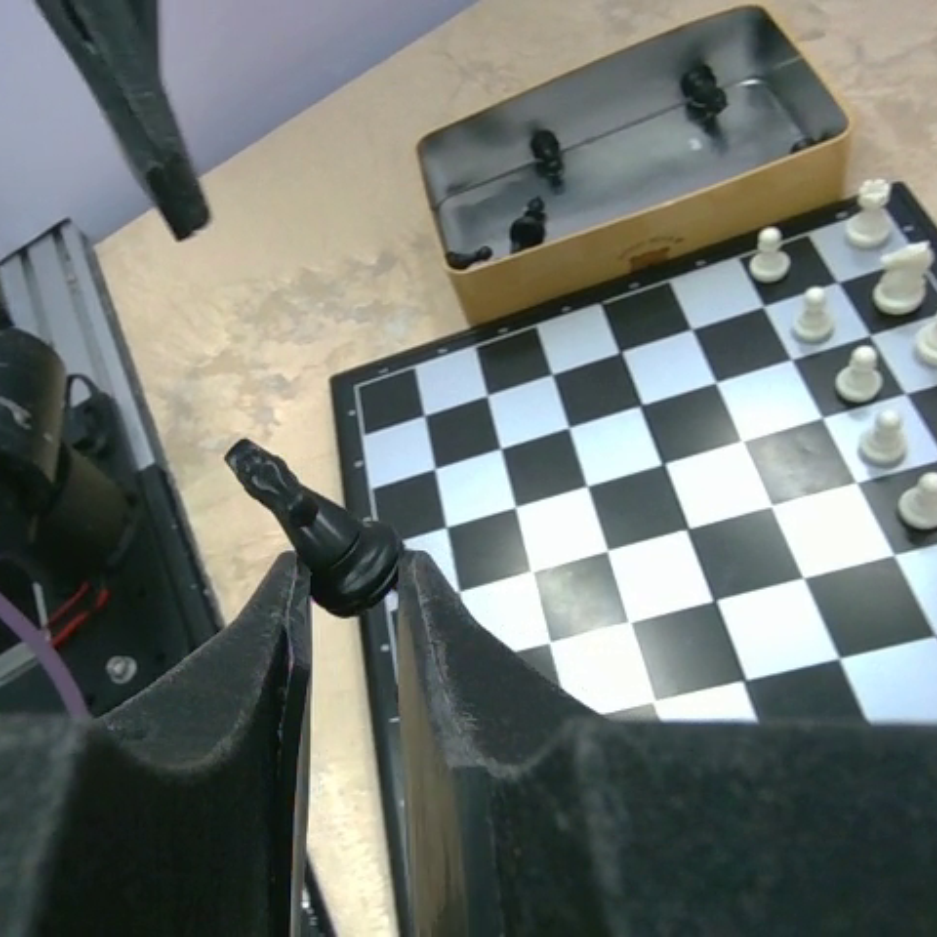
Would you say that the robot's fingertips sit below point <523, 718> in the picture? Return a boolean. False
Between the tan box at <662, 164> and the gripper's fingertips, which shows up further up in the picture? The tan box at <662, 164>
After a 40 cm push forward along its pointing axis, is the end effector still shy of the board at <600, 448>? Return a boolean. False
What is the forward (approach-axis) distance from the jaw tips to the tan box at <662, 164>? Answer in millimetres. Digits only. 335
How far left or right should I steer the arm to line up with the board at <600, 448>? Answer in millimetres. right 103
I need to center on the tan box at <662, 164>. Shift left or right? right
